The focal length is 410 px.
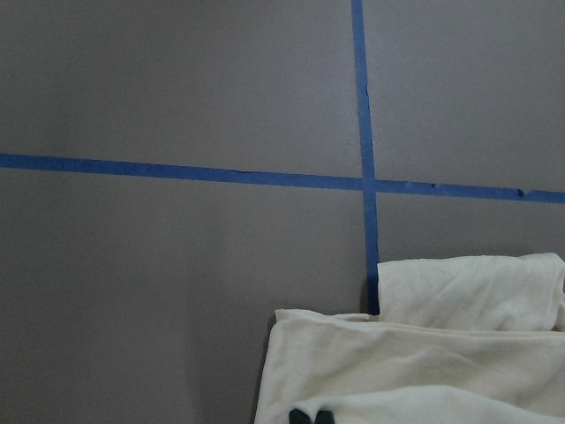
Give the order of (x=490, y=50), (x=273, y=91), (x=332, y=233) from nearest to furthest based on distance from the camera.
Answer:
(x=332, y=233)
(x=273, y=91)
(x=490, y=50)

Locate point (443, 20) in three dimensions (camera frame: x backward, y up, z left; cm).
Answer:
(-36.8, 17.4, -14.4)

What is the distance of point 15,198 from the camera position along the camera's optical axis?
0.274m

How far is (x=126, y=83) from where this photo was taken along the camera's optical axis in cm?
30.8

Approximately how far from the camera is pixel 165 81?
31.3 centimetres

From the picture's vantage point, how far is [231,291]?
10.91 inches

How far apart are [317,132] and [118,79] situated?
15.5 centimetres

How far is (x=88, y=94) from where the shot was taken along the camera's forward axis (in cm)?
30.1

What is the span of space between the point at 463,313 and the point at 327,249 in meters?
0.103

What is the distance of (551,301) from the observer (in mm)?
293

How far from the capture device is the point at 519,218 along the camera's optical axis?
1.059 feet

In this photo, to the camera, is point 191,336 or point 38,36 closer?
point 191,336

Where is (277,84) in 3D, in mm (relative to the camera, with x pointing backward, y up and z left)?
(-326, 103, 4)

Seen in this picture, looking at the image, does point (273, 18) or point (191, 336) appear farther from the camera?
point (273, 18)

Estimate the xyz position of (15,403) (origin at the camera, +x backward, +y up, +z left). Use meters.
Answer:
(-0.241, -0.112, 0.158)

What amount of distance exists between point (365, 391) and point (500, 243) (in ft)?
0.509

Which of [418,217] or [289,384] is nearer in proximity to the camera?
[289,384]

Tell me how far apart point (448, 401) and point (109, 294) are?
225 mm

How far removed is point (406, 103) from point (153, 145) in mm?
204

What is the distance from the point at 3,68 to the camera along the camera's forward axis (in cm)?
29.7

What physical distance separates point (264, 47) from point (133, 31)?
103mm

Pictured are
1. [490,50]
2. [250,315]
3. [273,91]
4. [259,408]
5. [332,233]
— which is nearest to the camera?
[259,408]

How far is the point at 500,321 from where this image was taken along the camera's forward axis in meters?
0.284
